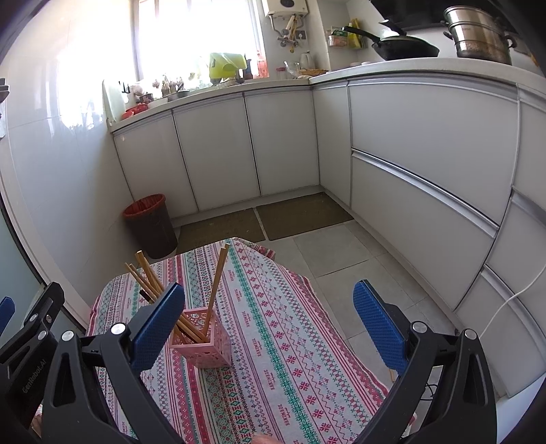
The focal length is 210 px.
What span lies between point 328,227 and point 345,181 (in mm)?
264

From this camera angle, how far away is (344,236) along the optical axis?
1029mm

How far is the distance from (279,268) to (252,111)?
932mm

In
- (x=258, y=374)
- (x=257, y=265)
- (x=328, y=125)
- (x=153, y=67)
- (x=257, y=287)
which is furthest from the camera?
(x=153, y=67)

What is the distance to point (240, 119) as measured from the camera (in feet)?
3.537

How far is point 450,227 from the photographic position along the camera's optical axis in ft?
1.474

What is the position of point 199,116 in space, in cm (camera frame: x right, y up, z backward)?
(-39.3, 60.8, -101.4)

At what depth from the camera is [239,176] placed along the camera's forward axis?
1.256 metres

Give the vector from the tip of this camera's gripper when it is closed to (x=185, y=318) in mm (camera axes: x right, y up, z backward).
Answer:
(-146, -122, -185)

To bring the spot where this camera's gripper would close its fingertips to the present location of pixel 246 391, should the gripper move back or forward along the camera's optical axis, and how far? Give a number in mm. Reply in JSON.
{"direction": "forward", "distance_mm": 149}

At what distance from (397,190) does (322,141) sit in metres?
0.646

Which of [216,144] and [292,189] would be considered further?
[292,189]

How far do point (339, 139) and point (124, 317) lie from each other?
1.155 m

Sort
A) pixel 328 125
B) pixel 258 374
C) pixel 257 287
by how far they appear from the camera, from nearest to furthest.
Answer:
pixel 258 374 < pixel 257 287 < pixel 328 125

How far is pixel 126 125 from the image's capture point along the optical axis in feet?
2.997

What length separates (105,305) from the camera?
46.3 centimetres

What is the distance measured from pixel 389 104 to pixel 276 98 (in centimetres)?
69.9

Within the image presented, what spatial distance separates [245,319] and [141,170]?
43.98 inches

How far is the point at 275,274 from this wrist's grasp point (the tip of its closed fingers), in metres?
0.402

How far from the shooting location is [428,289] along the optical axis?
23.48 inches

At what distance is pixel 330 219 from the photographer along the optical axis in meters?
1.174

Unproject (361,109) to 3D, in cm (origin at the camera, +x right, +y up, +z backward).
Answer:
(37.9, 48.3, -71.5)

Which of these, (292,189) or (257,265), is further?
(292,189)

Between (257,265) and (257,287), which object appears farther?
(257,265)

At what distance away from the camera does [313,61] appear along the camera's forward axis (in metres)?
1.299

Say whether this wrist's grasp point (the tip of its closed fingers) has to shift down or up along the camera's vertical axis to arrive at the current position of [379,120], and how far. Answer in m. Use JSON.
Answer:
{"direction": "up", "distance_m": 0.431}

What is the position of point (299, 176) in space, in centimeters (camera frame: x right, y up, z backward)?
(19.2, 32.4, -134.6)
